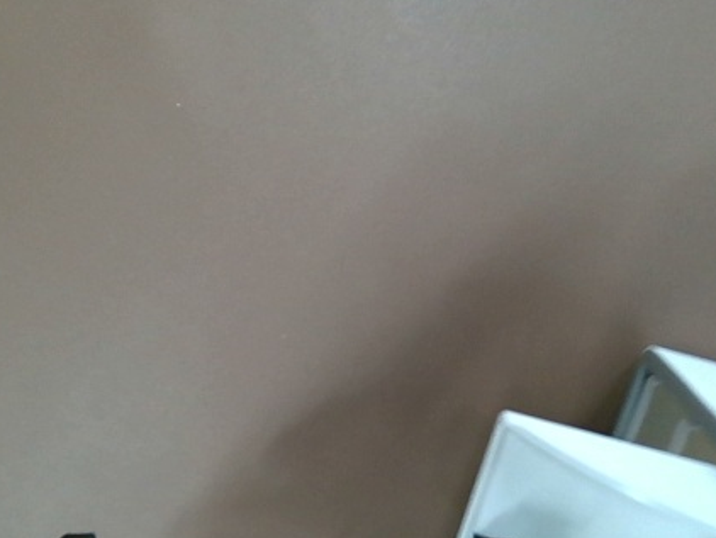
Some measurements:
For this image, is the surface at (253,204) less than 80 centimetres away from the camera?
Yes.
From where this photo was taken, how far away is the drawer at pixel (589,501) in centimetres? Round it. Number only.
26
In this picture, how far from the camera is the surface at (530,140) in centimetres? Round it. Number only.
40
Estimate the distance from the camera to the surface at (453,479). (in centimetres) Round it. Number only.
46
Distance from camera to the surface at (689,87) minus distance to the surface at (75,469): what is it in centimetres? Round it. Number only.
-12
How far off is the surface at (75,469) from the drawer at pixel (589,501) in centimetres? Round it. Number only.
40
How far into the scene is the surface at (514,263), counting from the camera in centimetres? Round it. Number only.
42
